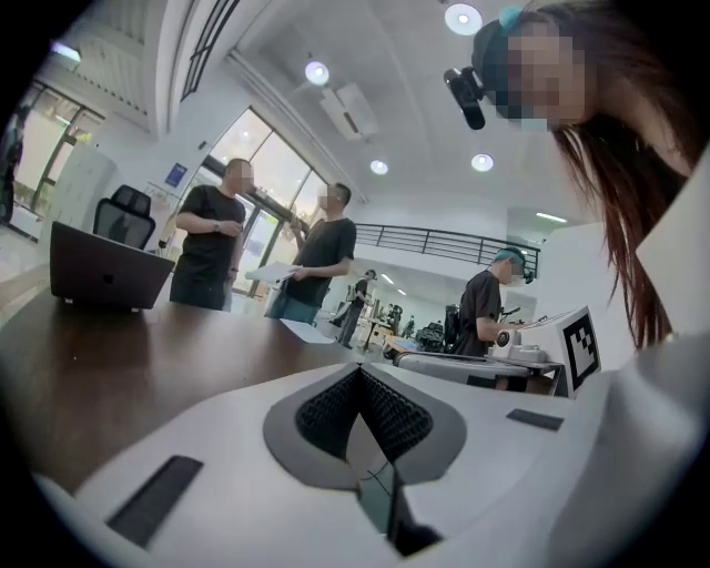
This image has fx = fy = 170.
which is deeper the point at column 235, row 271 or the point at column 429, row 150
The point at column 429, row 150
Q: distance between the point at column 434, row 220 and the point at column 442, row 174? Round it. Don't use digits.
One hundred fifty-two centimetres
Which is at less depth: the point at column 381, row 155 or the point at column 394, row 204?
The point at column 381, row 155
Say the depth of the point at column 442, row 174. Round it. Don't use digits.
Four hundred twenty-four centimetres
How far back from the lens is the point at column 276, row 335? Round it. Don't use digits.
Sixty-seven centimetres
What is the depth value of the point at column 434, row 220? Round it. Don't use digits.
Four hundred forty-one centimetres
